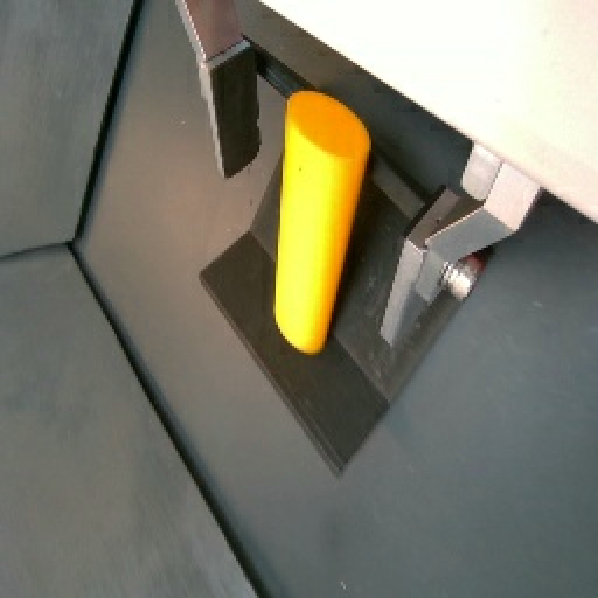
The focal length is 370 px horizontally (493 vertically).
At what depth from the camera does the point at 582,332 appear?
0.508ft

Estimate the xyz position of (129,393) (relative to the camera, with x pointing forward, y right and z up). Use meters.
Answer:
(0.307, -0.138, -0.060)

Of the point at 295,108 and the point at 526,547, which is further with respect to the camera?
the point at 526,547

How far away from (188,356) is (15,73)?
0.728 feet

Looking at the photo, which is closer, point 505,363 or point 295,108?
point 295,108

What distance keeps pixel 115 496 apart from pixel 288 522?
0.449 feet

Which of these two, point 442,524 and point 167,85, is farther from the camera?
point 167,85

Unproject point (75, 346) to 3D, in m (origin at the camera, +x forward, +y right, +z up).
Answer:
(0.324, -0.194, -0.032)

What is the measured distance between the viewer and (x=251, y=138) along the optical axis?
0.534 ft

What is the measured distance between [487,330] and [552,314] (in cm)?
2.7

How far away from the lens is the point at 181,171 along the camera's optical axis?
10.93 inches

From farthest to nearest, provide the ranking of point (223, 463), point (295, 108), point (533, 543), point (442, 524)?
point (223, 463)
point (442, 524)
point (533, 543)
point (295, 108)

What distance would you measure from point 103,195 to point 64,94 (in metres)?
0.067

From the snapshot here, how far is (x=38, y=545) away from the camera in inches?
10.54

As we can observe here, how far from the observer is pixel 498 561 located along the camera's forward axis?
0.179 metres

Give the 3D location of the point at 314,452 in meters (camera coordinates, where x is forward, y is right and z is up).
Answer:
(0.233, 0.014, -0.073)

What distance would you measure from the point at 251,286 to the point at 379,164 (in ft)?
0.347

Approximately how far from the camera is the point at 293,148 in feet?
0.439

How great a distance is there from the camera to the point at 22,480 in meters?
0.284

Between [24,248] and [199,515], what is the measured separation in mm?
263

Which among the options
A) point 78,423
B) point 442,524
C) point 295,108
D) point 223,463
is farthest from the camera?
point 78,423

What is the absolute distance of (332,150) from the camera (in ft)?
0.408

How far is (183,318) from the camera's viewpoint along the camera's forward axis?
28.9 centimetres
